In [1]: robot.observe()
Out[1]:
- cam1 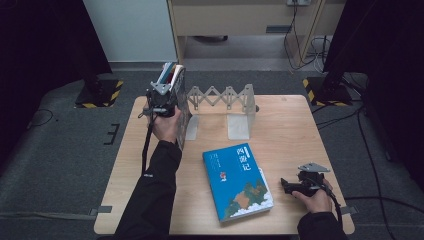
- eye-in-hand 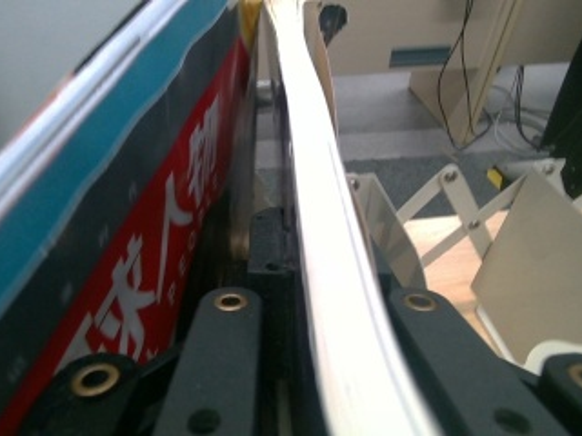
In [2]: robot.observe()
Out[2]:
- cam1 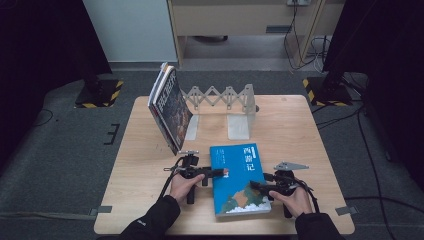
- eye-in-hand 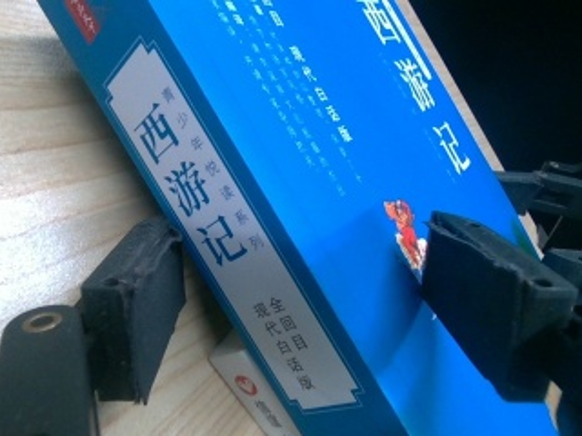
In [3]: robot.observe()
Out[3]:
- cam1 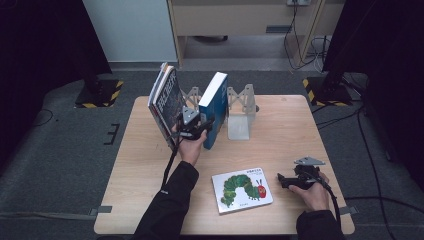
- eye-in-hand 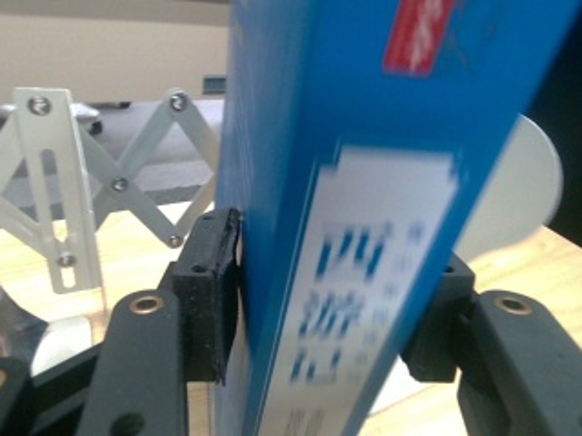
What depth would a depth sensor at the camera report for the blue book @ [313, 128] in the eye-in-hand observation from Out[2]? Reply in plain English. About 0.3 feet from the camera.
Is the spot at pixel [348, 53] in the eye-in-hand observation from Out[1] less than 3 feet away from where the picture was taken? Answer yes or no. no
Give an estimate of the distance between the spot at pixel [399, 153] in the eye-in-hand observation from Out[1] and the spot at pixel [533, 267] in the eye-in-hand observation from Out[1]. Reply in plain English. That's roughly 4.7 feet.
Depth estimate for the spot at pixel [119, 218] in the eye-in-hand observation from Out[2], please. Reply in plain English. 0.3 feet.
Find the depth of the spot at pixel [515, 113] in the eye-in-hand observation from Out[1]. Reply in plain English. The depth is 6.0 feet.
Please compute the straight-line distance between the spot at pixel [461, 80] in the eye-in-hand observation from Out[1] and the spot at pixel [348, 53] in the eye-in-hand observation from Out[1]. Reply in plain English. Around 1.6 feet, point to point.
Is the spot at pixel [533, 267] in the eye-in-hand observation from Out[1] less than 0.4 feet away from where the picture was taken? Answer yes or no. no
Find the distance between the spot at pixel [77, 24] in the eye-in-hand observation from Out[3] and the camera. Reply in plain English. 3.6 feet.
